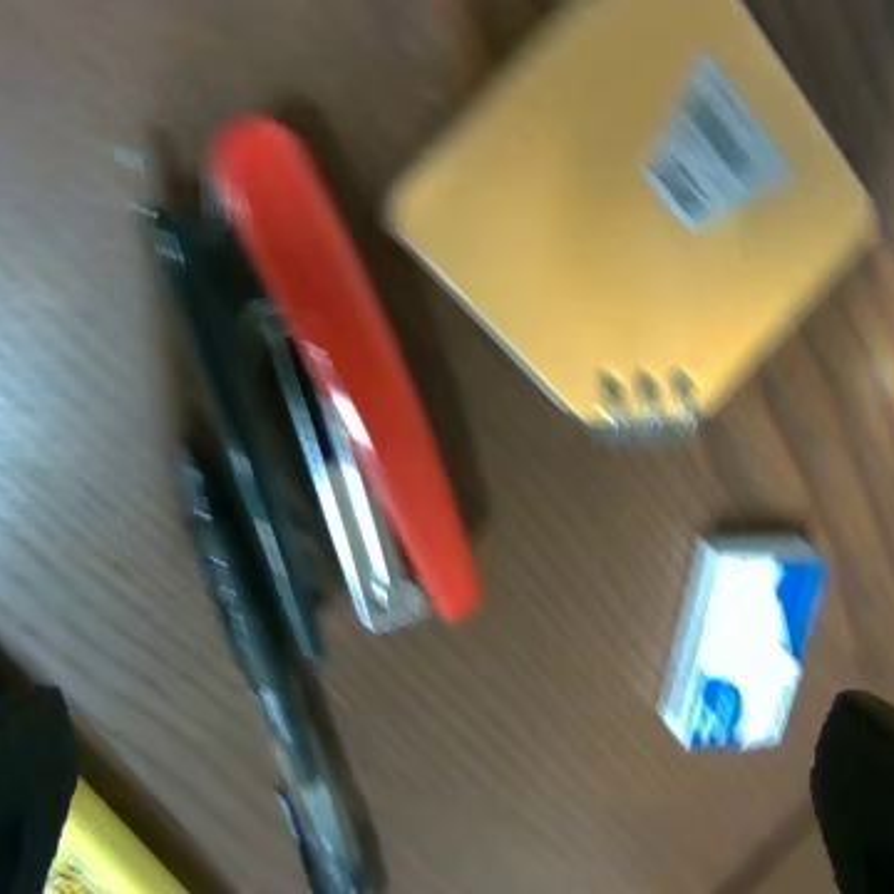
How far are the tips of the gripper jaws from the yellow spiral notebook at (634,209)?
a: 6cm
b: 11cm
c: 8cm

b

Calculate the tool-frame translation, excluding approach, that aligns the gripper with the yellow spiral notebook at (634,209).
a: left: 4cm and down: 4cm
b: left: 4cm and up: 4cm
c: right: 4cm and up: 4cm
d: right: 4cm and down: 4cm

c

